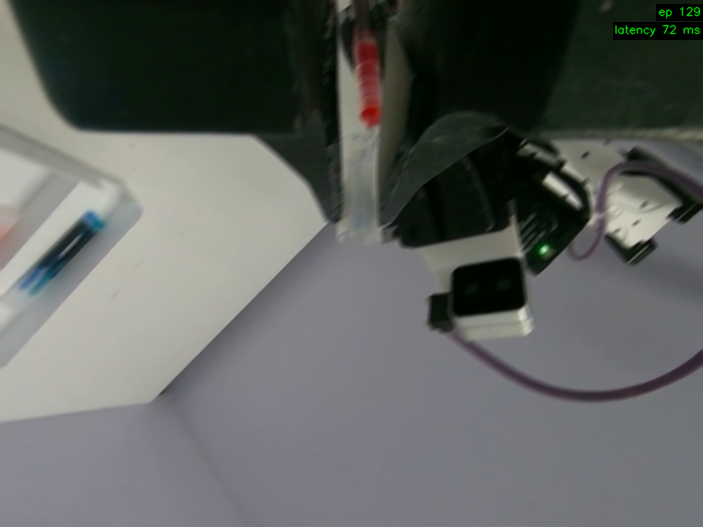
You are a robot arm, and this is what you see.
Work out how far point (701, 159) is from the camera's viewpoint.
65.9 centimeters
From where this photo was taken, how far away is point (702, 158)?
65.6 centimeters
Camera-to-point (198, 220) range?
57.8 centimeters
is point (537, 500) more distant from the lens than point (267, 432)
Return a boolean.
False
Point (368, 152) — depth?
14.7 centimeters
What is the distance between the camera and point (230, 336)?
90.3 centimeters
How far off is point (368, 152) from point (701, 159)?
75.9 centimeters
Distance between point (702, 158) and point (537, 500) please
58.3 centimeters
